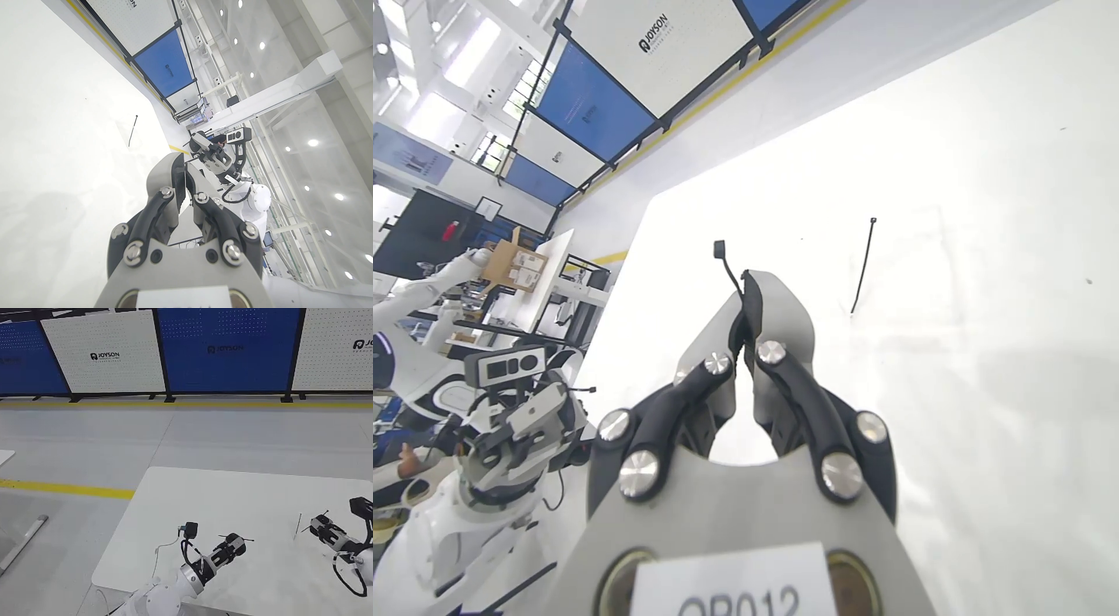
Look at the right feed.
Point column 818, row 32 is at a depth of 166 cm.
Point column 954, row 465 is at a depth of 19 cm.
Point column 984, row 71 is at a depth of 28 cm.
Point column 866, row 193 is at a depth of 32 cm.
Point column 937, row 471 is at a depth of 19 cm.
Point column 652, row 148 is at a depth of 287 cm.
